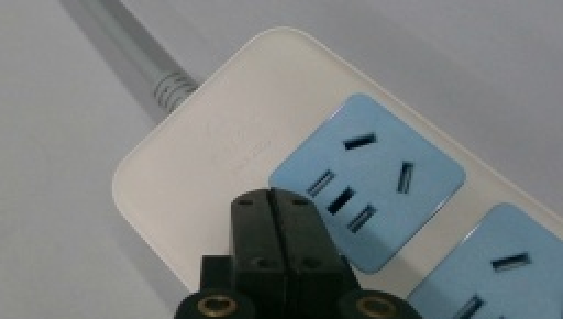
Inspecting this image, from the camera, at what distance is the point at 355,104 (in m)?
0.123

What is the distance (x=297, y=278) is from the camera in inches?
2.82

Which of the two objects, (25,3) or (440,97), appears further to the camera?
(25,3)

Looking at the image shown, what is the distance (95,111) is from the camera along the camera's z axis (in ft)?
0.533

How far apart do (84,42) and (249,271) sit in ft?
0.450

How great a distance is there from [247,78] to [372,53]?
0.169 feet

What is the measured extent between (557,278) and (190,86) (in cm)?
10.3

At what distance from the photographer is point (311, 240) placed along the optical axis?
0.261 ft

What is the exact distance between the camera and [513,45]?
6.24 inches

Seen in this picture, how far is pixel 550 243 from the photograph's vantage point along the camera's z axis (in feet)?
0.353

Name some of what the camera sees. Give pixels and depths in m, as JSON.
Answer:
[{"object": "glossy rectangular power strip", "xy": [216, 139], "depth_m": 0.123}]

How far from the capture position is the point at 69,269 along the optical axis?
0.466ft

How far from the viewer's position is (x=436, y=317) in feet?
0.339

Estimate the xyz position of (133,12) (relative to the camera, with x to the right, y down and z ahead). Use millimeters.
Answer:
(-56, -55, 178)

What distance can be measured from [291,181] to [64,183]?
0.273ft

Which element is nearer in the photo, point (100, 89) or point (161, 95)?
point (161, 95)

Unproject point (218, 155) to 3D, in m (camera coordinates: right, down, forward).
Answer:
(-0.016, -0.001, 0.121)

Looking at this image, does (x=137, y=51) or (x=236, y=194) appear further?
(x=137, y=51)
